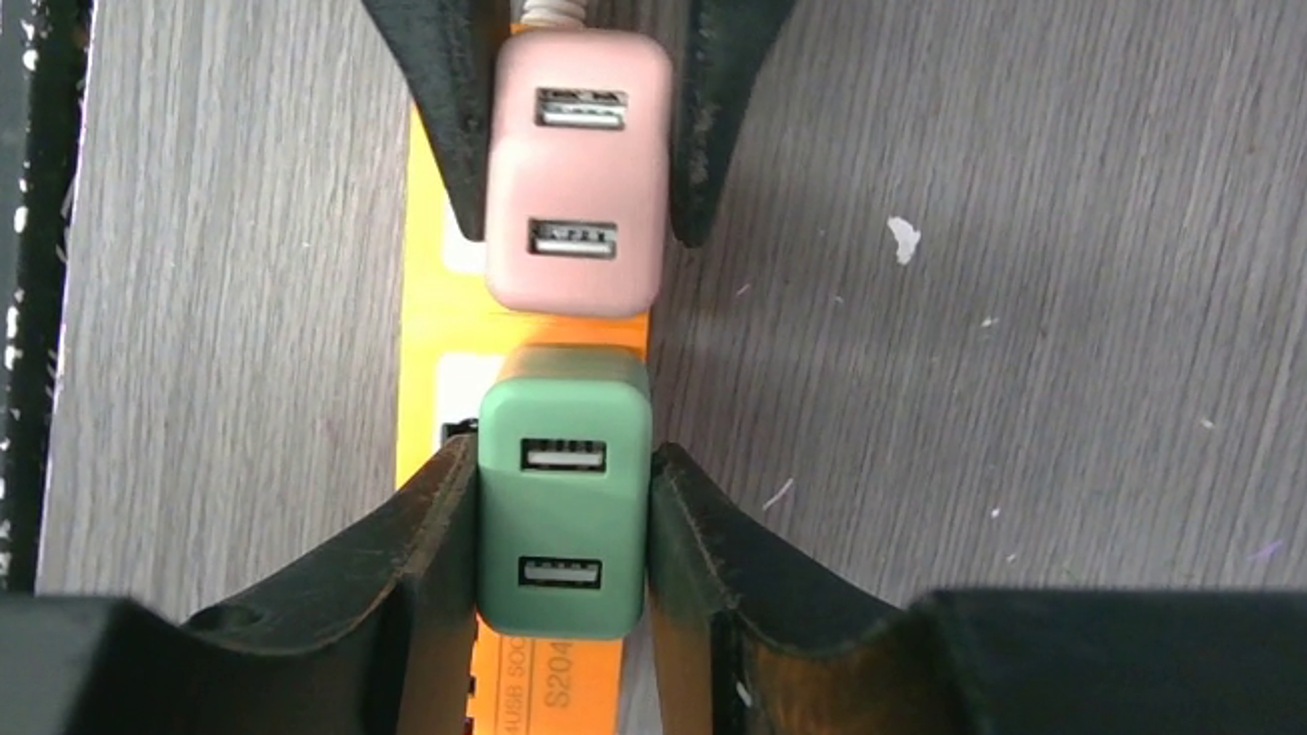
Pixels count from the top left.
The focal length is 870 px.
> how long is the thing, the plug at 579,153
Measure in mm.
39 mm.
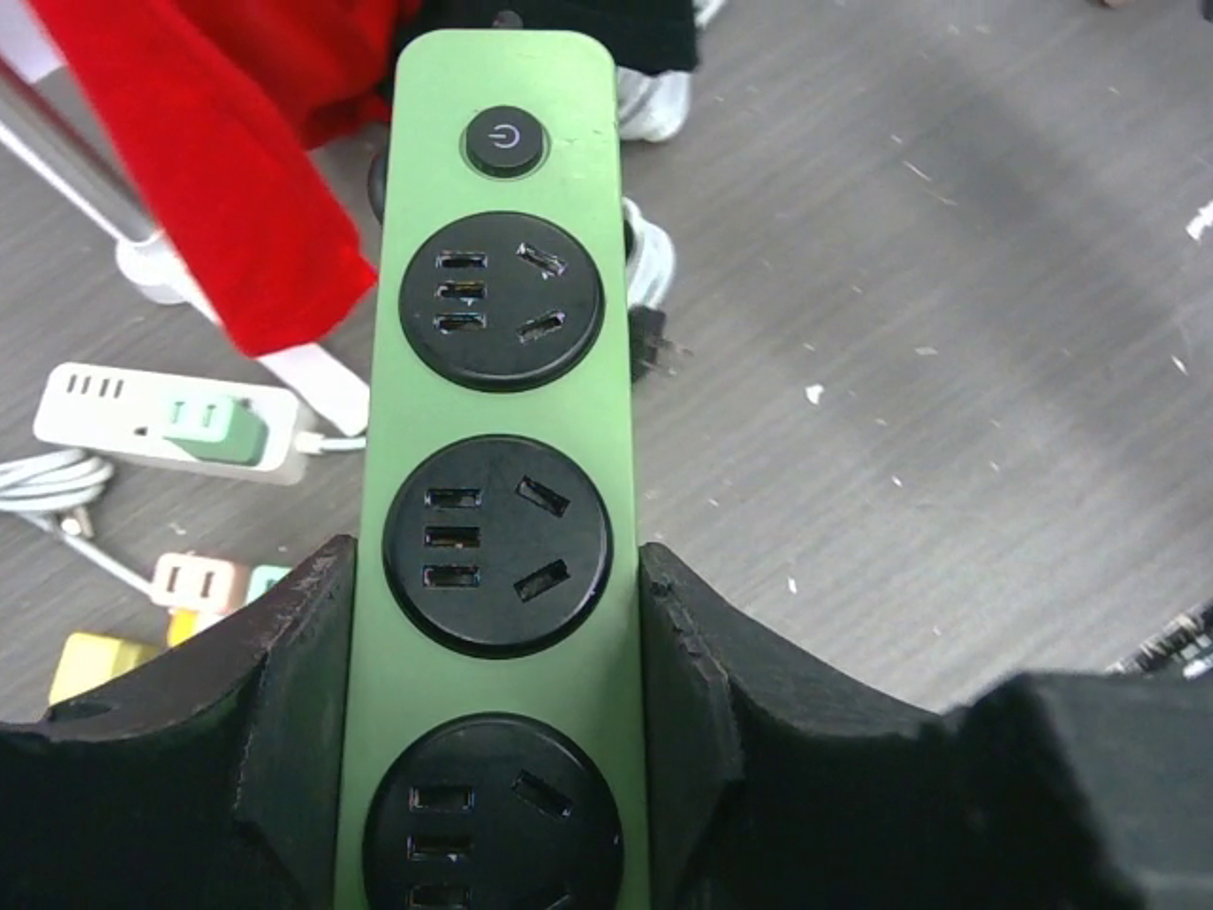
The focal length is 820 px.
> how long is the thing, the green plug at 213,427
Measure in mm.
53 mm.
